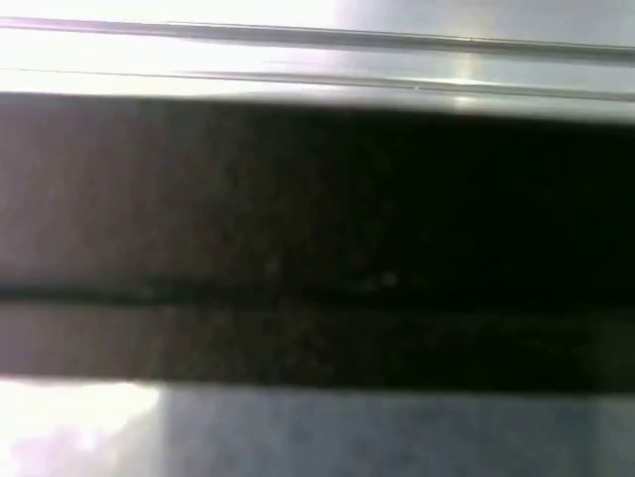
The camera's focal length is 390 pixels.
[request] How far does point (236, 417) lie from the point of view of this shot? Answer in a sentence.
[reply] The distance from the camera to point (236, 417) is 161 millimetres.
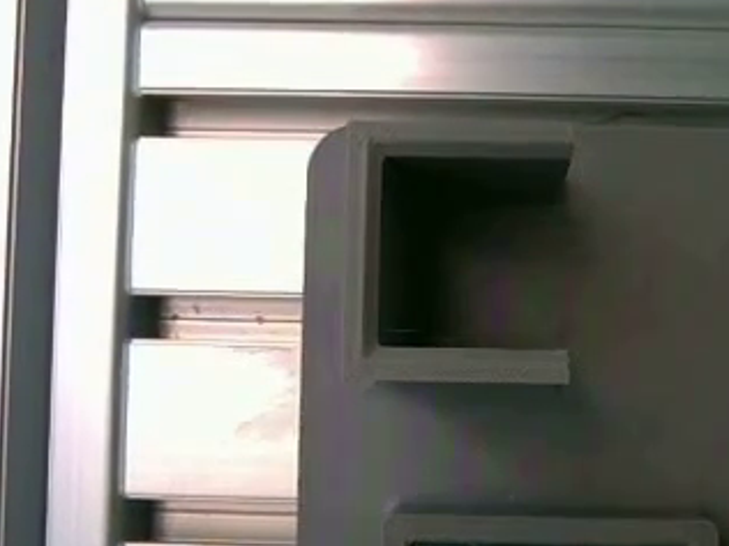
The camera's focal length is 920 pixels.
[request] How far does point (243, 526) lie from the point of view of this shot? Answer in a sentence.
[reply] The distance from the camera to point (243, 526) is 182 millimetres.
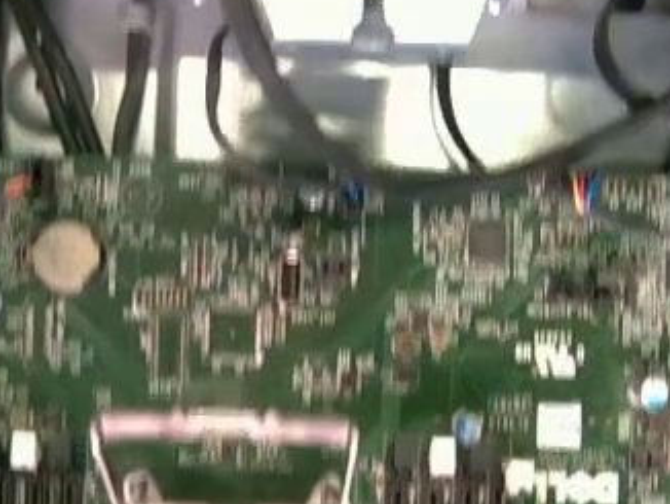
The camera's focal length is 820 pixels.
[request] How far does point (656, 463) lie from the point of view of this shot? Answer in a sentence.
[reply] The distance from the camera to point (656, 463) is 242 millimetres.
